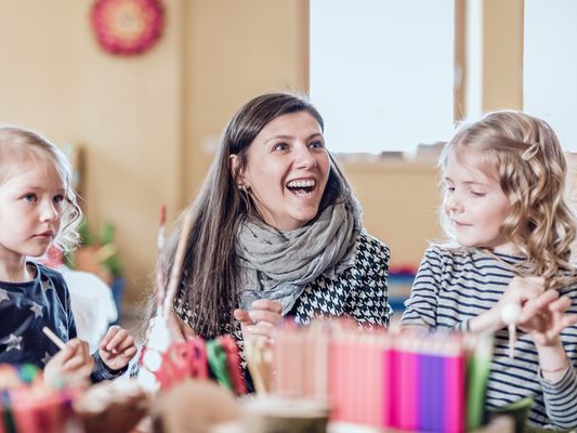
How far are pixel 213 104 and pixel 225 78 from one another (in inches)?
8.0

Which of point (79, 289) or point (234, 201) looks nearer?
point (234, 201)

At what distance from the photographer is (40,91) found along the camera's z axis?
19.8ft

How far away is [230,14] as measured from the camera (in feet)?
20.1

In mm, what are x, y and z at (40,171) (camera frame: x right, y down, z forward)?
(-443, -80, 1529)

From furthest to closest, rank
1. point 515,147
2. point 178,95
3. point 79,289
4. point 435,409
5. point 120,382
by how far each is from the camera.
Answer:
point 178,95, point 79,289, point 515,147, point 120,382, point 435,409

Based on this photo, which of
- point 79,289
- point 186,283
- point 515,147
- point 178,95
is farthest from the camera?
point 178,95

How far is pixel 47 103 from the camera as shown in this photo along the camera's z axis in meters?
6.03

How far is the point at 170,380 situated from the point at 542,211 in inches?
31.6

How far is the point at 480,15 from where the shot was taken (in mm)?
5935

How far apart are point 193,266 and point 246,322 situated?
44 centimetres

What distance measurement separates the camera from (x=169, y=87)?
5957 mm

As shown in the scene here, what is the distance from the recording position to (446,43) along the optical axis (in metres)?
6.17

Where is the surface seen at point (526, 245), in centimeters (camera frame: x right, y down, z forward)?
(42, 5, 152)

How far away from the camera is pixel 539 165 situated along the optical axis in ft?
5.00

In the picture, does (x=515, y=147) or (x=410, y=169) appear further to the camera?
(x=410, y=169)

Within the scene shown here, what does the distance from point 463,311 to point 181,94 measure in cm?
472

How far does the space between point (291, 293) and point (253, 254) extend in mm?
117

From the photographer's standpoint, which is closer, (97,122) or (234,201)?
(234,201)

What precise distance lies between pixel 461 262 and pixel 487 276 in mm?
66

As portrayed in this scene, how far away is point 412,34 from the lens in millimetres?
6121

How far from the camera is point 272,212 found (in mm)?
1904

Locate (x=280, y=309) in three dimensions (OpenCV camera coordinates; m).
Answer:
(-0.01, 0.14, 1.34)
